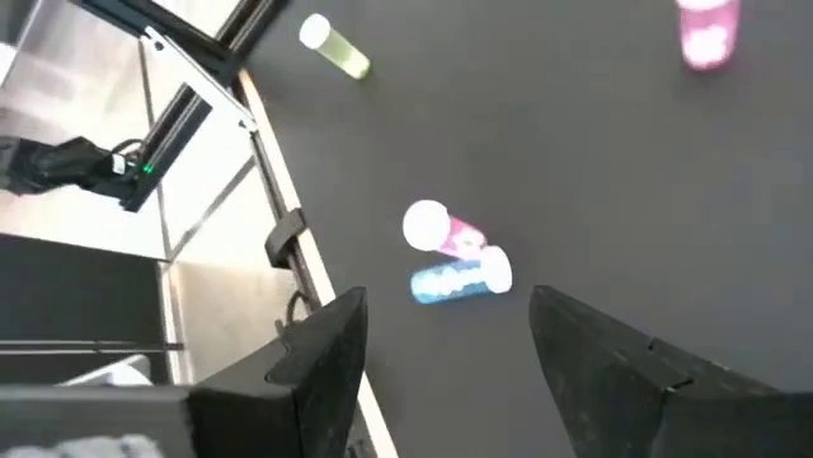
Check whether the width of the white cap at pixel [427, 222] is under 50 mm.
Yep
Could you work out the distance between the white cap at pixel [427, 222] and the pink bottle at pixel [699, 33]? Tell me briefly.
Around 163 mm.
